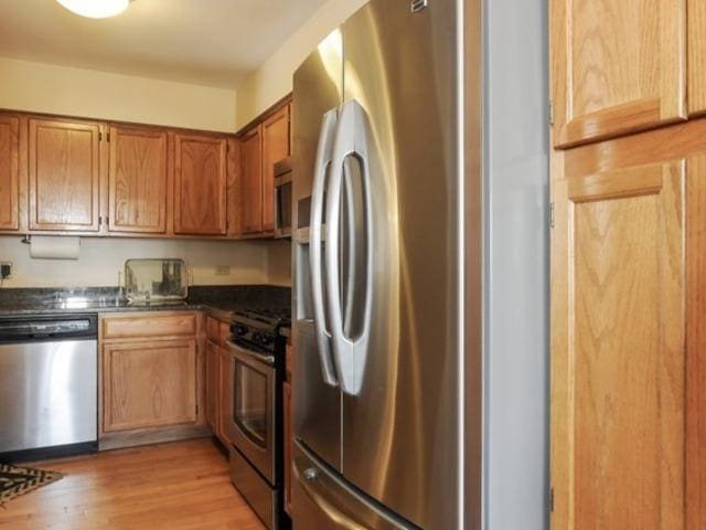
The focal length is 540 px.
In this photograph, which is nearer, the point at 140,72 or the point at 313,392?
the point at 313,392

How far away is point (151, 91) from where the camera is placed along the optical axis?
4.05 m

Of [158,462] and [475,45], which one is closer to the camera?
[475,45]

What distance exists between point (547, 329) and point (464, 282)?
0.21m

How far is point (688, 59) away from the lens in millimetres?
788

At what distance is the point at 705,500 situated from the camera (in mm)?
768

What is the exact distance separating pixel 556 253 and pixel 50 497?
114 inches

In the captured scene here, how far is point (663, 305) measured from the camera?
2.70ft

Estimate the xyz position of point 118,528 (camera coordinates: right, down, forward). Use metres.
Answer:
(-1.07, 1.20, 2.45)

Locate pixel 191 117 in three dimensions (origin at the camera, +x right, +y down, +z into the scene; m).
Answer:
(-1.25, -1.14, 4.17)

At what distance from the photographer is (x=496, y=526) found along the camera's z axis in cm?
99

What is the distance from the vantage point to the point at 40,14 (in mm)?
2953

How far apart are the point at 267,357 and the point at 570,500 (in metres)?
1.57

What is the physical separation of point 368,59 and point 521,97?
398 millimetres

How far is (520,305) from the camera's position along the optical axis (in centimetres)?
103

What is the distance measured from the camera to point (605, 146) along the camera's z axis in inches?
36.3

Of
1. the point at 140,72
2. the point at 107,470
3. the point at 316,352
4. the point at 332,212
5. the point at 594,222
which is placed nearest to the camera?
the point at 594,222

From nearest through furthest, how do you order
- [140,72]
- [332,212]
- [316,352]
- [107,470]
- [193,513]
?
[332,212]
[316,352]
[193,513]
[107,470]
[140,72]

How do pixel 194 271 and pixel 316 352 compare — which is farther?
pixel 194 271

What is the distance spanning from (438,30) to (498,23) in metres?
0.11

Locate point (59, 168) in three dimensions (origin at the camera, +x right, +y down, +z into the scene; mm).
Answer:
(-1964, -645, 3604)

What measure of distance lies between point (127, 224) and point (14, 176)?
0.73m

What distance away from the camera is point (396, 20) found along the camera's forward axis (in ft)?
3.81
